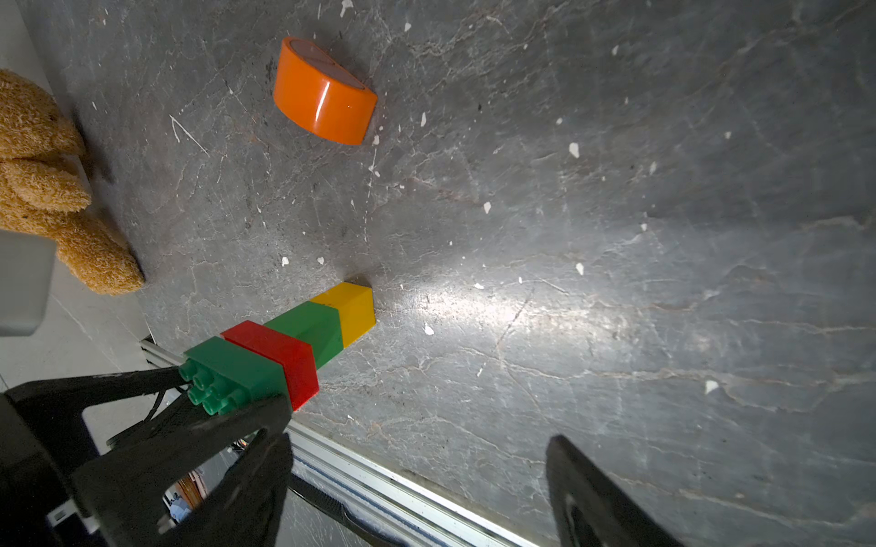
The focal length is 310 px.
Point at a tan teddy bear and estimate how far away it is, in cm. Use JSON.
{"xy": [59, 196], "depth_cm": 40.2}
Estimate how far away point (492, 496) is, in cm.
25.2
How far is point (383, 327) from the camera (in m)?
0.256
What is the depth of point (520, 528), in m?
0.248
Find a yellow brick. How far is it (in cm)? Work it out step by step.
Position in the image: (351, 299)
Endpoints: (335, 287), (367, 331)
Span in the image = √((367 - 335)² + (331 - 287)²) = 54 px
Actual span ≈ 4.1 cm
Depth = focal length · actual span / span in the image = 310 · 4.1 / 54 = 23.5 cm
